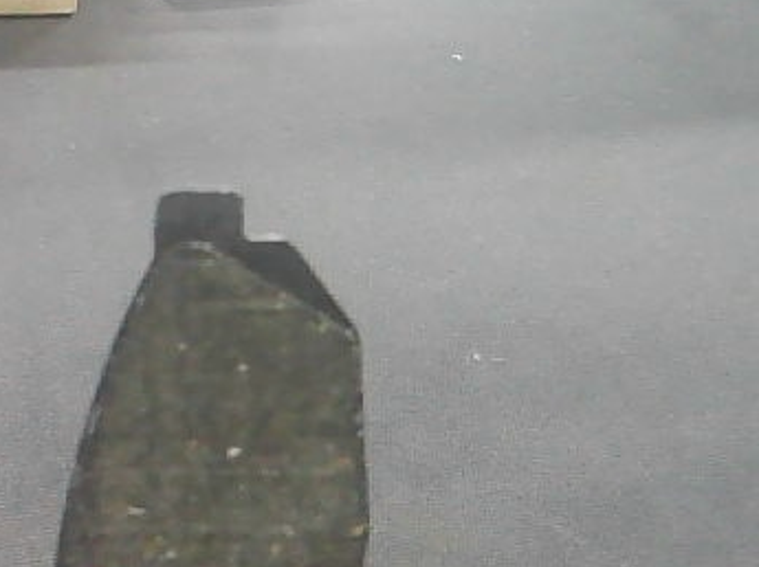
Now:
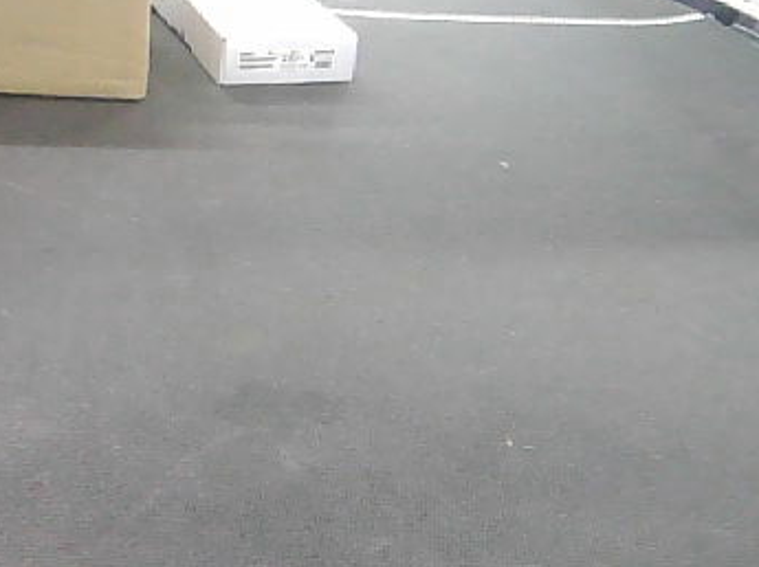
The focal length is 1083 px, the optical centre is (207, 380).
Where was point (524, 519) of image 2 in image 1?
[495, 437]
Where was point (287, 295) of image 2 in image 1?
hidden
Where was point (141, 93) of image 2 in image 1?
[72, 6]
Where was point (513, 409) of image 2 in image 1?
[479, 320]
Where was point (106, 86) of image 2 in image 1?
[34, 2]
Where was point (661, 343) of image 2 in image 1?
[629, 237]
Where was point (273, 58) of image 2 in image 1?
out of view
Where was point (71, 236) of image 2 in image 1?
[4, 167]
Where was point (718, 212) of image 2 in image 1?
[682, 92]
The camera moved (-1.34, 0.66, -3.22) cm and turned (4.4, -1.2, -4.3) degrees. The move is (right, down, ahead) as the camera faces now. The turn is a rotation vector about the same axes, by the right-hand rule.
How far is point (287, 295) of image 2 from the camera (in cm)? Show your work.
Match in image 1: hidden, so can't triangulate
Estimated depth ≈ 69.3 cm
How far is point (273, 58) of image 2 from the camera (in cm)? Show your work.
Match in image 1: out of view, so can't triangulate
Estimated depth ≈ 103.2 cm
